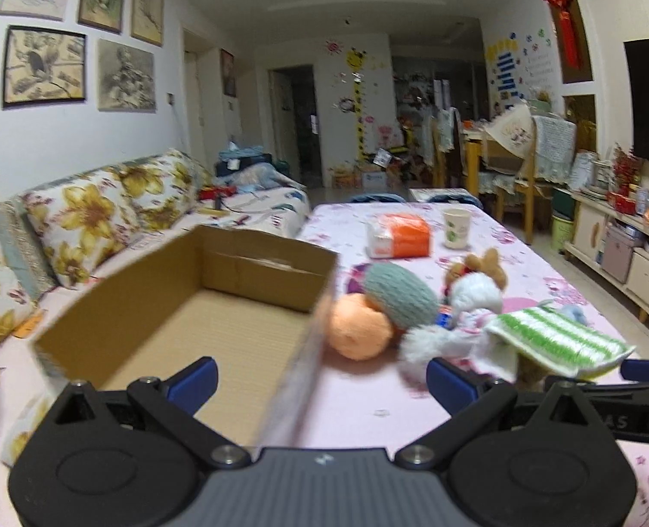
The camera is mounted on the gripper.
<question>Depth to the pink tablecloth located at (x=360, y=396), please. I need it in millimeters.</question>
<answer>The z-distance from the camera to the pink tablecloth located at (x=360, y=396) is 288 mm.</answer>
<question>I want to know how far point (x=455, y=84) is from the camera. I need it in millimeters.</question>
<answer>The camera depth at point (x=455, y=84) is 3905 mm.</answer>
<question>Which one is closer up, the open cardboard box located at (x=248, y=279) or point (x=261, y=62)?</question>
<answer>Looking at the open cardboard box located at (x=248, y=279) and point (x=261, y=62), the camera sits closer to the open cardboard box located at (x=248, y=279).</answer>
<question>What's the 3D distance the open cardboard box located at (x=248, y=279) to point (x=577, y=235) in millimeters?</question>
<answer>The direct distance between the open cardboard box located at (x=248, y=279) and point (x=577, y=235) works out to 1680 mm.</answer>
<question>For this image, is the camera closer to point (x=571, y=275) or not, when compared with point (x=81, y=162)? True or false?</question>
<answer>false</answer>
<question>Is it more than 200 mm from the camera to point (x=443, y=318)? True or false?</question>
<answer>true</answer>
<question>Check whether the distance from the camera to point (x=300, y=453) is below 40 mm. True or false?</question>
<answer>false</answer>
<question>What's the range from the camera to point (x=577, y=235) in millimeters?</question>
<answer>Point (x=577, y=235) lies at roughly 1291 mm from the camera.</answer>
